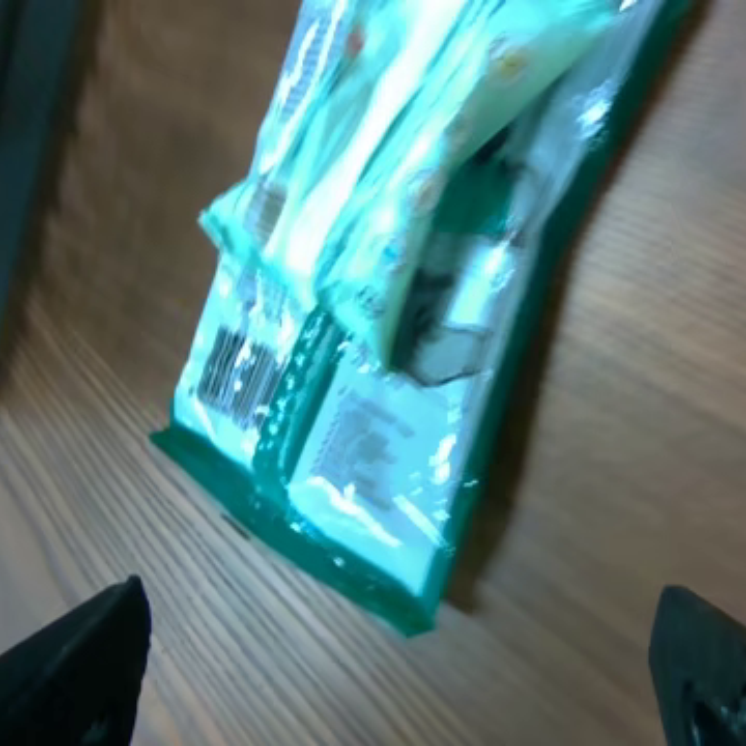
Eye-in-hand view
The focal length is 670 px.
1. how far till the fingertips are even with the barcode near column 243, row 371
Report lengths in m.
0.155
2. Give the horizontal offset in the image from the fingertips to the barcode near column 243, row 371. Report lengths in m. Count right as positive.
-0.059
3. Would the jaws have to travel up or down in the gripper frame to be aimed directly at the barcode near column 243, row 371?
down
